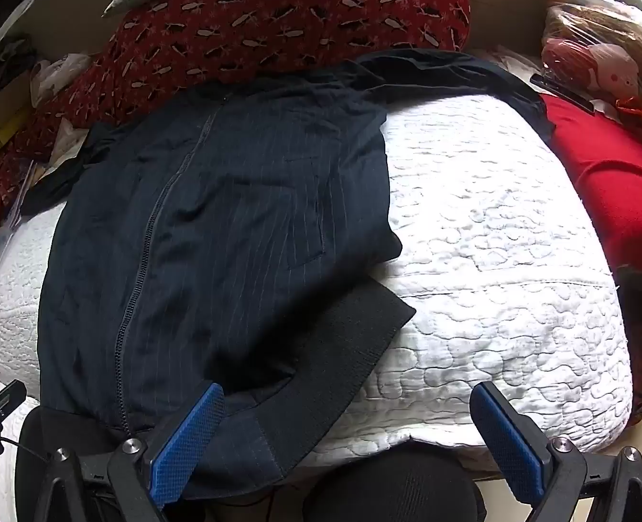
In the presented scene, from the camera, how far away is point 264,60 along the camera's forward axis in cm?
49.7

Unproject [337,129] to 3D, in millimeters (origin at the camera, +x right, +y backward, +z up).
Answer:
(14, -278, 134)

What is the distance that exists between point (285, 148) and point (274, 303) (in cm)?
16.4

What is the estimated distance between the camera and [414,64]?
33.4 cm

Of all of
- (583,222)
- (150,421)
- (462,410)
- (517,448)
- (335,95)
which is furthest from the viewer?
(335,95)

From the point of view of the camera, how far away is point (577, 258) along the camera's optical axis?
0.20 m

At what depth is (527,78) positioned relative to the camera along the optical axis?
0.44 meters

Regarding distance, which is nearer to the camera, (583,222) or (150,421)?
(150,421)

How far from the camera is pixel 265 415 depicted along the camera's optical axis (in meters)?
0.16

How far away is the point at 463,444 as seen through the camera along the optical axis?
15.5 centimetres

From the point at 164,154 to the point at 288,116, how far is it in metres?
0.15

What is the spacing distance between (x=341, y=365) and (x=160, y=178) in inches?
9.94

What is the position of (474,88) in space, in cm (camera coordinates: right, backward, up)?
(22.2, -35.0, 27.3)

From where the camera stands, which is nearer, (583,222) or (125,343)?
(125,343)

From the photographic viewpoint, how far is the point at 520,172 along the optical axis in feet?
0.84

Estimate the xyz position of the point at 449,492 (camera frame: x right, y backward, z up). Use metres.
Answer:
(0.079, -0.131, -0.145)

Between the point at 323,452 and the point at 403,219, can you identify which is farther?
the point at 403,219

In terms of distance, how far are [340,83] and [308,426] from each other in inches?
14.72

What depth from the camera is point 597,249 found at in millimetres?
204

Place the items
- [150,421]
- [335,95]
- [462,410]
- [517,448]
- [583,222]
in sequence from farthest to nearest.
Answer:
[335,95] → [583,222] → [462,410] → [150,421] → [517,448]

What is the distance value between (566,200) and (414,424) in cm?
28.5

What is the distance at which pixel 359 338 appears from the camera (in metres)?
0.17

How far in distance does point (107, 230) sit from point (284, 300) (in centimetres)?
21.4
